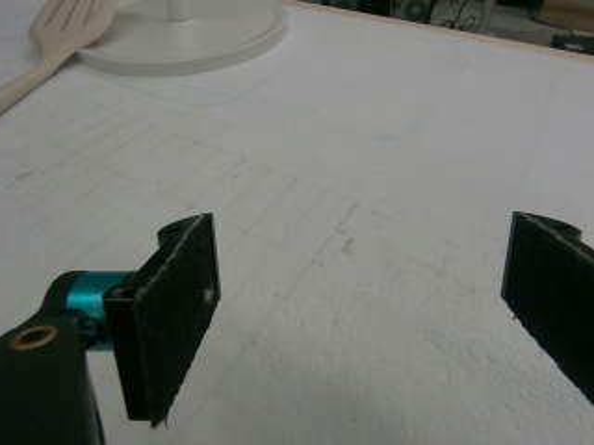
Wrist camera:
1. is the spot at (516, 121) behind the spot at (275, 369) depth-wise
(a) No
(b) Yes
(b)
2. Estimate depth: the spot at (227, 121).
(a) 13.9cm
(b) 28.2cm
(b)
3. What distance separates the spot at (242, 234) from the camera?
(a) 31.1cm
(b) 13.4cm
(c) 20.4cm
(c)
4. How much distance separates the camera from the spot at (383, 295)?
(a) 8.1cm
(b) 37.1cm
(c) 17.3cm
(c)
